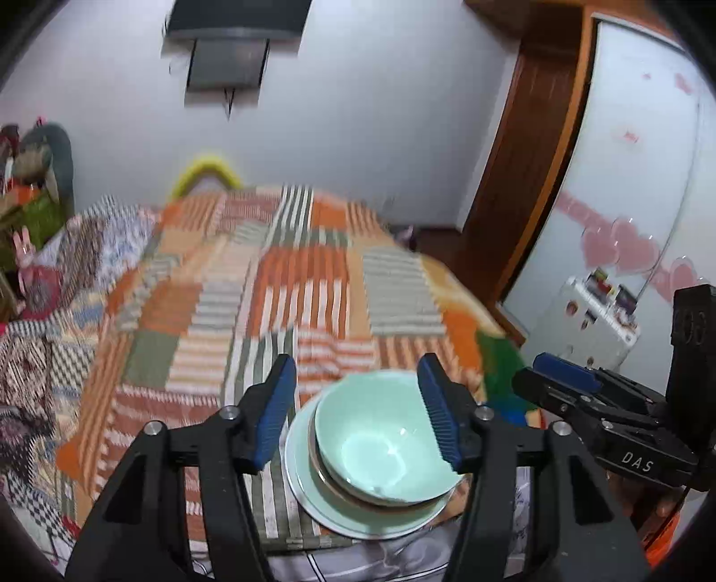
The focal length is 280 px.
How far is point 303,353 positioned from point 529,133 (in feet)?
7.430

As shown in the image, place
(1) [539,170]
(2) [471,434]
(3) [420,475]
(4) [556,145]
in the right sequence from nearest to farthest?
1. (2) [471,434]
2. (3) [420,475]
3. (4) [556,145]
4. (1) [539,170]

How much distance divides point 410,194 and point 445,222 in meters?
0.565

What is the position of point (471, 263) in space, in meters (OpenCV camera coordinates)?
(0.926, -0.210, 2.132)

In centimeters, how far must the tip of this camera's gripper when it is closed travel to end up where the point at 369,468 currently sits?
15.7

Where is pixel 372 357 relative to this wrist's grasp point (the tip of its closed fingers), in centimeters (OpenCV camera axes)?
(1.9, 6.1, 25.1)

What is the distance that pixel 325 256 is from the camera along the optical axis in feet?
1.772

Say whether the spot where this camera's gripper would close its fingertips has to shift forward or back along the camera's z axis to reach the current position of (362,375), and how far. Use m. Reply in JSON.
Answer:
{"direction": "forward", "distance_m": 0.128}

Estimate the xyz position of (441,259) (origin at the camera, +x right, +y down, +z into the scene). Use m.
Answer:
(0.630, -0.227, 2.045)

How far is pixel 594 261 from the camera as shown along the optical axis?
0.937 meters

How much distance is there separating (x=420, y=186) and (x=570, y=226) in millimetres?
1243

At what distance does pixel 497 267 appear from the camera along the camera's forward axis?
2085 millimetres

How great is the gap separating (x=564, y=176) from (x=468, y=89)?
45.64 inches

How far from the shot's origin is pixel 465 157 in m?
2.025

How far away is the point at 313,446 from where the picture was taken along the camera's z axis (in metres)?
0.216

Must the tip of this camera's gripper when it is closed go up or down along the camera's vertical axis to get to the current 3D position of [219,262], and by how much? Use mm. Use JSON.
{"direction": "up", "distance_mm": 90}

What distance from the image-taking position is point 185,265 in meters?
0.473

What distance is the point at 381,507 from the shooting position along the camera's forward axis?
0.562ft

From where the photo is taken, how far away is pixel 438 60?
4.449 feet

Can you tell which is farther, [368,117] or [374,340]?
[368,117]

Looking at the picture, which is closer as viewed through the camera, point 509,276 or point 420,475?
point 420,475

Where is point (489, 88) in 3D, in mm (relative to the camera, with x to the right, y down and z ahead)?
(1084, -1666, 1635)

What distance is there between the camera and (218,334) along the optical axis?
1.207 ft

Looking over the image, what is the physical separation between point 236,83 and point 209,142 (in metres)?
0.360

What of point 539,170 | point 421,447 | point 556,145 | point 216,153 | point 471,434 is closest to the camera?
point 471,434

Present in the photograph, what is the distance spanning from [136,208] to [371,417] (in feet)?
3.341

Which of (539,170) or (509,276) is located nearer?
(509,276)
